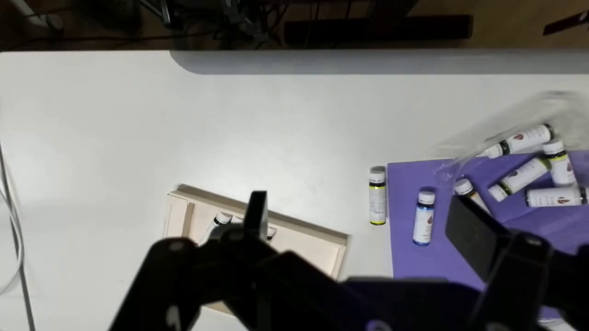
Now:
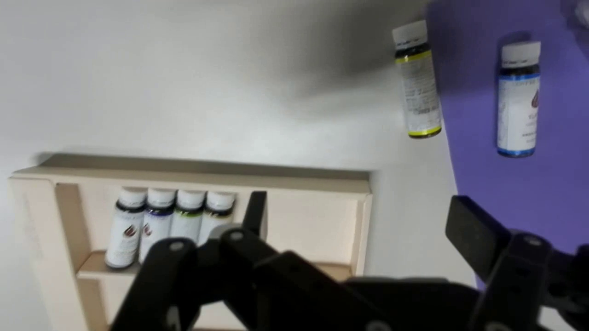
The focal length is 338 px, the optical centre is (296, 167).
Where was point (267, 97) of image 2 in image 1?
[305, 186]
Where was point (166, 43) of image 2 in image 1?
[264, 150]
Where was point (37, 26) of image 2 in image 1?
[206, 128]
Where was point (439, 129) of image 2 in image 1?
[384, 222]
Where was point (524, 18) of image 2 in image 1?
[432, 181]
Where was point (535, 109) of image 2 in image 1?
[430, 224]
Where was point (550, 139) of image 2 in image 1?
[440, 241]
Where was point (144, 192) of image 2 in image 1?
[230, 217]
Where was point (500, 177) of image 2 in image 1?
[414, 254]
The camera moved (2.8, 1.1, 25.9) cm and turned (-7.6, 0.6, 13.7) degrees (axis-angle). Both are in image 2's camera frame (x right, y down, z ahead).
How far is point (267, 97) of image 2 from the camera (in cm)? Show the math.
Same point in image 1: (305, 186)
Lens distortion: small
Corrected for the turn = (305, 186) rotated by (7.6, -0.6, -13.7) degrees = (300, 139)
Shift in y = 139 − 97 = 42 px
Pixels from centre = 139 − 167 = -28 px
Depth = (focal length × move down − pixels from centre × move ahead) ÷ shift = (338 × 1.1 − (-28) × 25.9) ÷ 42 = (371.8 − (-725.2)) ÷ 42 = 1097 ÷ 42 = 26.1 cm
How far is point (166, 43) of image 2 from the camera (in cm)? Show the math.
Same point in image 1: (264, 150)
Lens distortion: small
Corrected for the turn = (264, 150) rotated by (7.6, -0.6, -13.7) degrees = (251, 114)
Shift in x = 251 − 166 = 85 px
Pixels from centre = 251 − 296 = -45 px
Depth = (focal length × move right − pixels from centre × move ahead) ÷ shift = (338 × 2.8 − (-45) × 25.9) ÷ 85 = (946.4 − (-1165.5)) ÷ 85 = 2111.9 ÷ 85 = 24.8 cm
